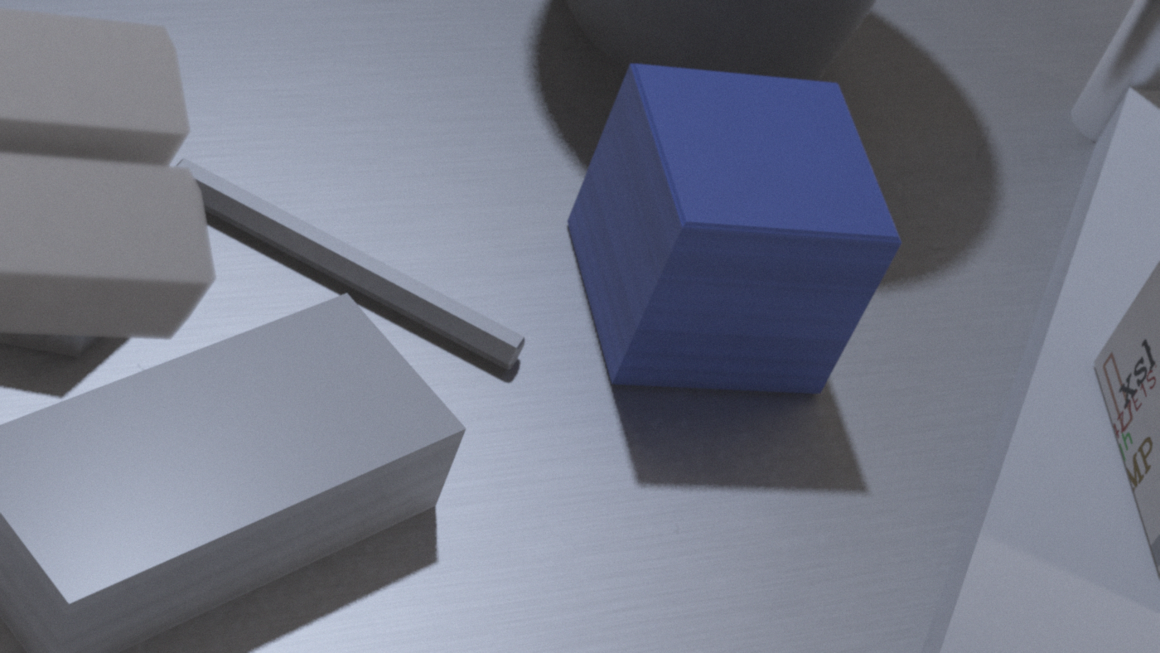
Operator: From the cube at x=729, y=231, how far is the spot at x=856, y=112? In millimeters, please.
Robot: Looks like 115 mm.
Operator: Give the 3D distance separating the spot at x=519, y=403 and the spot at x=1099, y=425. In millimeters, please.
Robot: Approximately 109 mm.
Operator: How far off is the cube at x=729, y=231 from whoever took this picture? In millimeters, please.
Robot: Around 416 mm.
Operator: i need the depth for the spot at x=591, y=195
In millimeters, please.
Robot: It's 456 mm away.
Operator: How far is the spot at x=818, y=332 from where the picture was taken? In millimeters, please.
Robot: Approximately 441 mm.
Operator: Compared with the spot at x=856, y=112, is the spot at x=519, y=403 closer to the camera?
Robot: yes
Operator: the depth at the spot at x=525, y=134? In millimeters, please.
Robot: It's roughly 483 mm from the lens.
